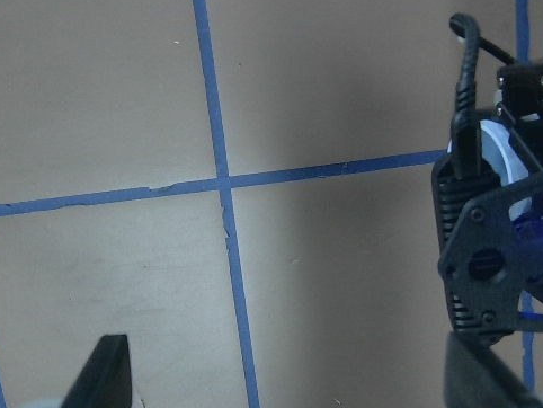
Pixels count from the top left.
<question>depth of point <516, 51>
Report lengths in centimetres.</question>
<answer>40.9 cm</answer>
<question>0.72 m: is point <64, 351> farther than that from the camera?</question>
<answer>no</answer>
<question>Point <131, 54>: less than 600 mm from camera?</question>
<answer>yes</answer>
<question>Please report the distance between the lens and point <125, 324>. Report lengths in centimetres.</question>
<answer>46.2 cm</answer>
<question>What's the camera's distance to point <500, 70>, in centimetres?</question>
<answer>28.3 cm</answer>
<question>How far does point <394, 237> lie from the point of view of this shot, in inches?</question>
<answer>17.3 in</answer>
